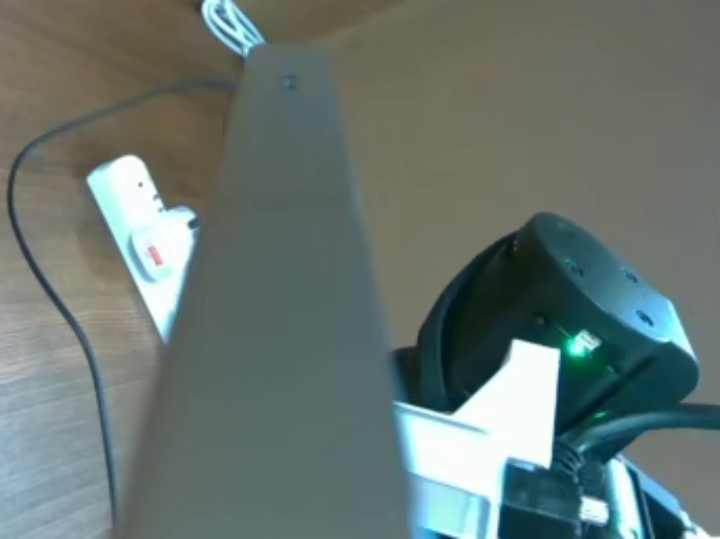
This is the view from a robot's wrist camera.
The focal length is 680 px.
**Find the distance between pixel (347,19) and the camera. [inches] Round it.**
I'd estimate 37 inches.

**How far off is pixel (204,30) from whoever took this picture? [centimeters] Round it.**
81 centimeters.

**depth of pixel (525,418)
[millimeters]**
151 millimeters or so.

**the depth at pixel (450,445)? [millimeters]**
Roughly 137 millimeters.

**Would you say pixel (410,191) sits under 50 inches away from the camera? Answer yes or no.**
Yes

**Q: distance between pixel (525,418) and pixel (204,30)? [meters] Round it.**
Estimated: 0.77 meters.

